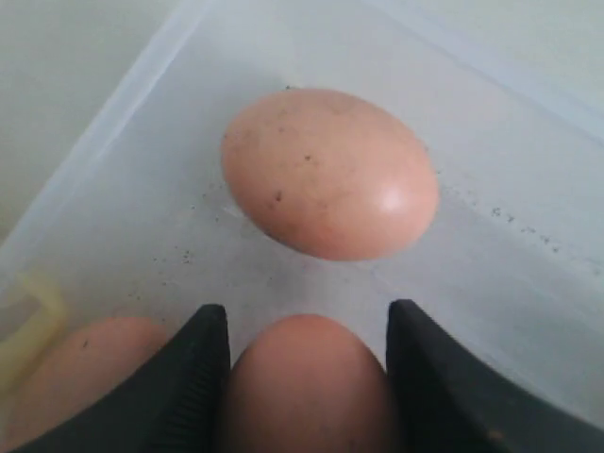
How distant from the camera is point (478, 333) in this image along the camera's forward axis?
145 mm

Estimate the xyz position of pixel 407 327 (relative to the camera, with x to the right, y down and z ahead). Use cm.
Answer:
(2.3, 2.6, 10.1)

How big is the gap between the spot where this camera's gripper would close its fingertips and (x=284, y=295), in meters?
0.03

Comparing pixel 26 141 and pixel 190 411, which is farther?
pixel 26 141

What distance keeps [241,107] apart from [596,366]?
13.9 centimetres

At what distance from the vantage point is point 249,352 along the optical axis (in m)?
0.10

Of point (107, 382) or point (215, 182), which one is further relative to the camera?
point (215, 182)

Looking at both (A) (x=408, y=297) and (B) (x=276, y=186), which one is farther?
(A) (x=408, y=297)

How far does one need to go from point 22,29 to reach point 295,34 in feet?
0.32

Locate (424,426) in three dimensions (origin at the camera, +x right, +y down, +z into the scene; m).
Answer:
(0.024, 0.043, 0.092)

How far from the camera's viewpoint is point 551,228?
148 millimetres

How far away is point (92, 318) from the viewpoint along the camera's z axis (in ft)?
0.50

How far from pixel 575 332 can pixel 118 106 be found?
16.5cm

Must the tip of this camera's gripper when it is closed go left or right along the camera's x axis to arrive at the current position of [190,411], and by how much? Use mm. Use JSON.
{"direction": "left", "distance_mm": 22}

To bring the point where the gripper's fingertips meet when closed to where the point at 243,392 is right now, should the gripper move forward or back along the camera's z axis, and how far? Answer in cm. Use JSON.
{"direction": "back", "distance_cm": 2.5}

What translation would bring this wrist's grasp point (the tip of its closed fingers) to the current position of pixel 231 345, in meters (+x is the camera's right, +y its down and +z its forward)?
(-0.023, 0.010, 0.027)

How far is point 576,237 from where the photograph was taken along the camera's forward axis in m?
0.15

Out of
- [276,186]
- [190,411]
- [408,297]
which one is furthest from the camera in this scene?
[408,297]

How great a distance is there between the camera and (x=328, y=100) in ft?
0.37

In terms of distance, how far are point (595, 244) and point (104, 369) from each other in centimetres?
14.5

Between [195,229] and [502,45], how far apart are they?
0.12m

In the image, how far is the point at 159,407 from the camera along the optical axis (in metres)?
0.07

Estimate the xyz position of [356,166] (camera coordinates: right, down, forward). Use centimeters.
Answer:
(1.2, -0.9, 10.5)

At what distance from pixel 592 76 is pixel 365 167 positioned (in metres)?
0.10

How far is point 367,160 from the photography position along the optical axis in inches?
4.16

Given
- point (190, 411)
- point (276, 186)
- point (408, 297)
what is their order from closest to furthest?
point (190, 411)
point (276, 186)
point (408, 297)

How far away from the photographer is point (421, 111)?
15.5cm
